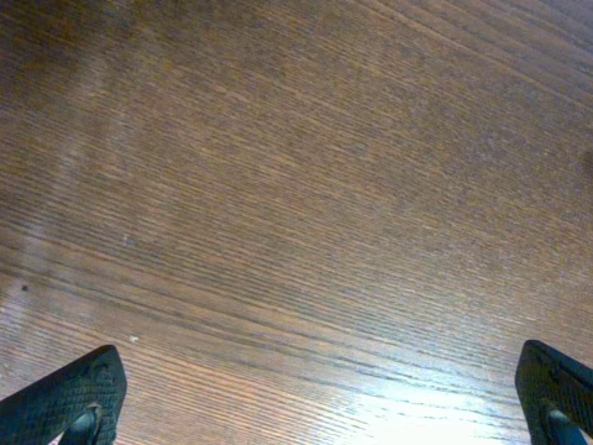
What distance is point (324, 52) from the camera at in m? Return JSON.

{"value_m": 0.175}

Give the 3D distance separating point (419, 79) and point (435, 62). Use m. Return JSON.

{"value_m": 0.011}

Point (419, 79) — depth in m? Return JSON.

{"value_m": 0.177}

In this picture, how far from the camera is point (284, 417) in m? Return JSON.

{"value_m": 0.194}

